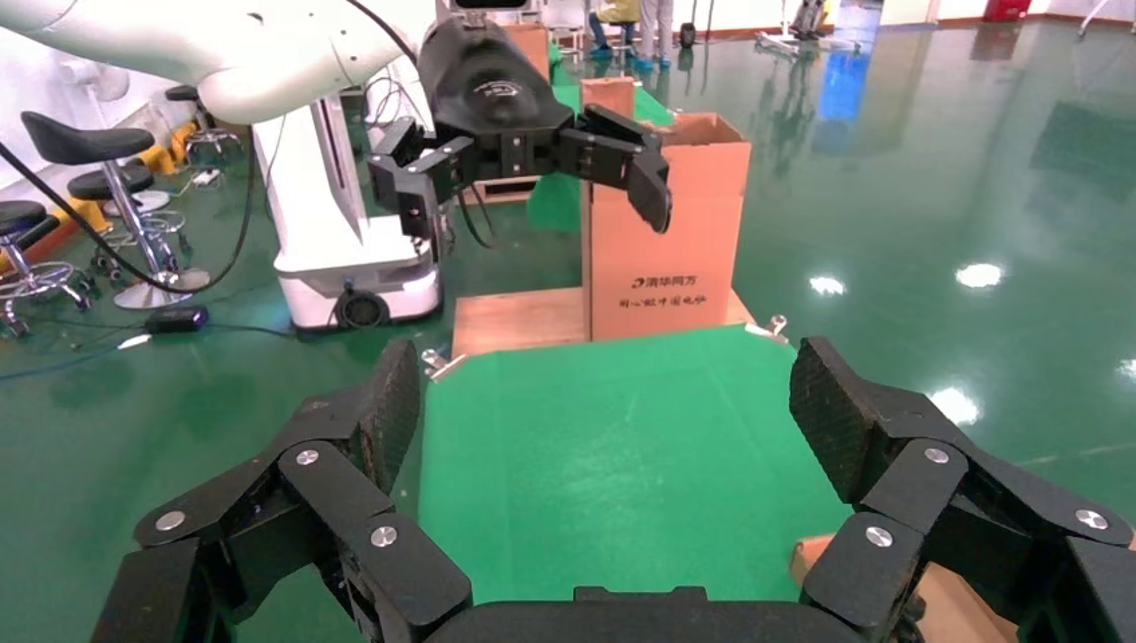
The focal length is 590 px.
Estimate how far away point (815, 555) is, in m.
0.602
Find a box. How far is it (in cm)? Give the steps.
Position in the image: (657, 275)
Opposite edges: (582, 227), (738, 227)
Span in the image = 738 − 582 = 156 px
Physical span ≈ 44.9 cm
Depth = focal length × physical span / span in the image = 590 × 44.9 / 156 = 169.8 cm
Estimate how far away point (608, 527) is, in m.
0.685
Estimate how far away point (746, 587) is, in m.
0.610
